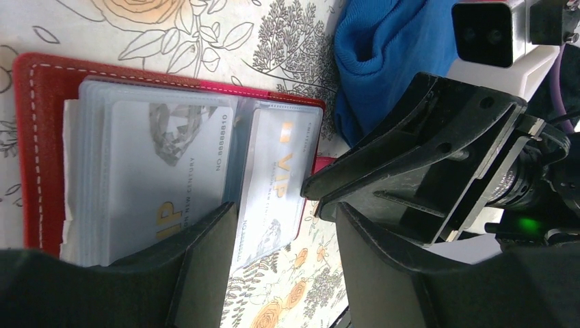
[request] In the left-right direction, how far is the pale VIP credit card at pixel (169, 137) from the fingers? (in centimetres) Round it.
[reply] 4 to the left
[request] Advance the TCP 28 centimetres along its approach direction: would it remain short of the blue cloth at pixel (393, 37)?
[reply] No
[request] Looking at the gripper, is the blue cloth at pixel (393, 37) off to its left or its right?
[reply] right
